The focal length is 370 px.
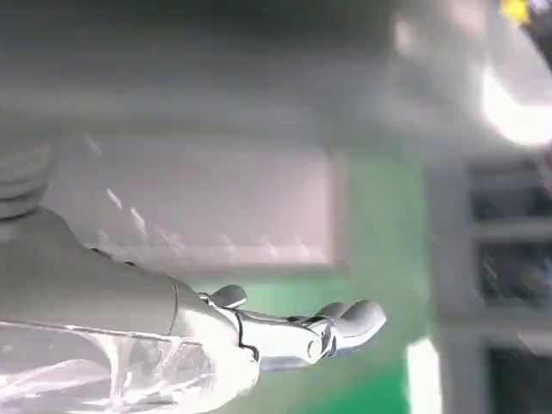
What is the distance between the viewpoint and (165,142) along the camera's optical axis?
25.8cm

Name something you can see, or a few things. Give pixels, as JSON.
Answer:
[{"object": "parcel", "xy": [53, 370]}]

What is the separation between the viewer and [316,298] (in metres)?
0.43

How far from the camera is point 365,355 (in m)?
0.51

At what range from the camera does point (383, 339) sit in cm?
56.9

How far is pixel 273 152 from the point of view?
353mm

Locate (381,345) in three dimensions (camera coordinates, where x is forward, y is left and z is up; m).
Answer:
(0.559, -0.161, -0.211)

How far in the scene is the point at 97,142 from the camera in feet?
0.72

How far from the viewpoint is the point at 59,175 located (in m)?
0.21

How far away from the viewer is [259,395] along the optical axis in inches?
13.01
